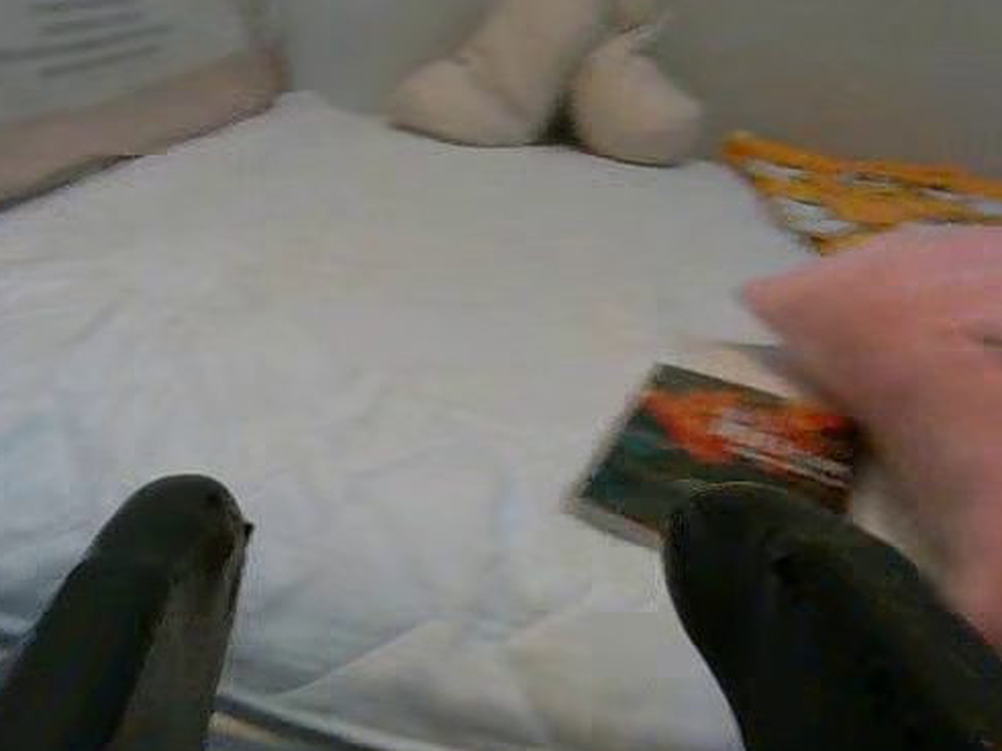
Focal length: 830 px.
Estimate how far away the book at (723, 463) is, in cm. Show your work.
Actual size ≈ 14.6 cm
Edge pixels: (604, 445), (851, 484)
Size in the image = √((851 − 604)² + (484 − 445)²) = 250 px
Distance from the camera = focal length × actual size / size in the image = 830 × 14.6 / 250 = 48.5 cm
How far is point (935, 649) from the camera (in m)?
0.063
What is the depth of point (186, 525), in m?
0.086
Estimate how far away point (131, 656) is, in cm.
6.5
